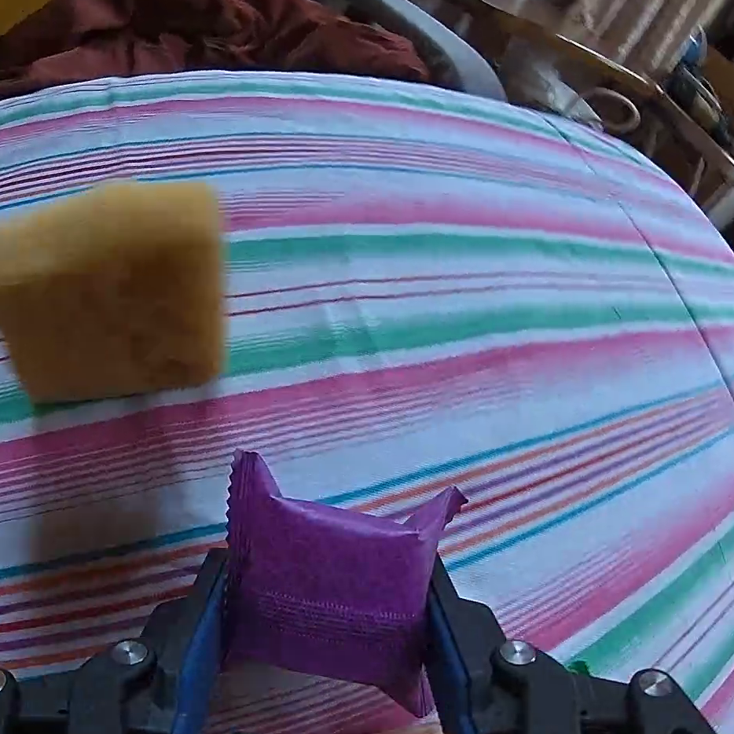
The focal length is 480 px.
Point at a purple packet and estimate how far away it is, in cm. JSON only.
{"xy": [324, 587], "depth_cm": 9.3}
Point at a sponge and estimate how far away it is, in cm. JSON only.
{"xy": [102, 288], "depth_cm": 8.8}
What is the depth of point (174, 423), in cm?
14.2
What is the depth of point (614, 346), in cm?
20.9
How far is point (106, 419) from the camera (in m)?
0.137
